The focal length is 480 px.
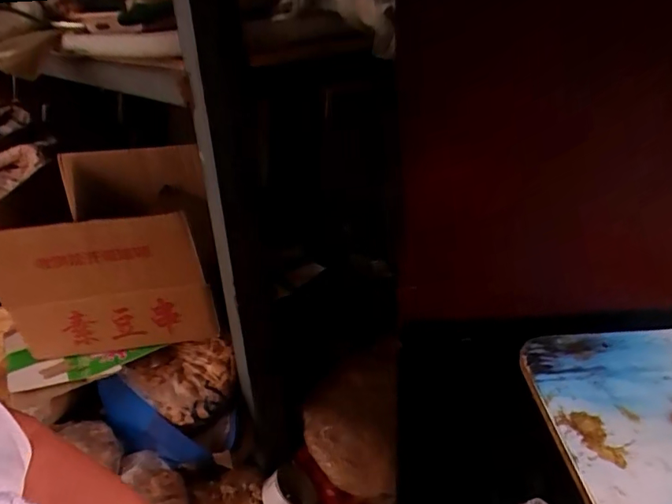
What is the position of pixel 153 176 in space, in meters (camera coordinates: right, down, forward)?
(-0.320, -0.132, 0.830)

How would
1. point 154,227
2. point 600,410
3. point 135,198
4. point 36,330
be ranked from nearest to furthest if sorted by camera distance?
point 600,410
point 154,227
point 36,330
point 135,198

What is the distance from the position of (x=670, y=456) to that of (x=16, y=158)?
1.193 m

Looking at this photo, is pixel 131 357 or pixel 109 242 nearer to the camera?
pixel 109 242

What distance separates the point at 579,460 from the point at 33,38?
0.881 meters

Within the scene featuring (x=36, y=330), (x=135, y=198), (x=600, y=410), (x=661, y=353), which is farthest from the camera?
(x=135, y=198)

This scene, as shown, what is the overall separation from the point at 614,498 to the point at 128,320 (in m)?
0.623

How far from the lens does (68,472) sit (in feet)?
0.996

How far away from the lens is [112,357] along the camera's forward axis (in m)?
0.732

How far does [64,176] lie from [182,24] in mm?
501

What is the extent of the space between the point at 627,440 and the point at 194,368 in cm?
57.8

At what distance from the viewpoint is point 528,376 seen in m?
0.460

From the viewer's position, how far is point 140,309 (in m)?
0.690

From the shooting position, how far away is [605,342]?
479mm

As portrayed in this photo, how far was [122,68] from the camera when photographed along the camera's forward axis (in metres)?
0.637

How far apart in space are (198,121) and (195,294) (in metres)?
0.259

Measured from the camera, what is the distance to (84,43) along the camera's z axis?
0.650 m

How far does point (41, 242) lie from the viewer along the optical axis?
2.011 feet

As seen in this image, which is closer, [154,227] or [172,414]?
[154,227]

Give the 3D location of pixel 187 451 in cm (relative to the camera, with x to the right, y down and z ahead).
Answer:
(-22.3, 29.9, 71.0)

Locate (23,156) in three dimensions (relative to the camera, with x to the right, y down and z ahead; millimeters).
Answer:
(-668, -204, 1010)

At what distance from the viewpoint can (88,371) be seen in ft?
2.270

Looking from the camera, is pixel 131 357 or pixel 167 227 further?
pixel 131 357
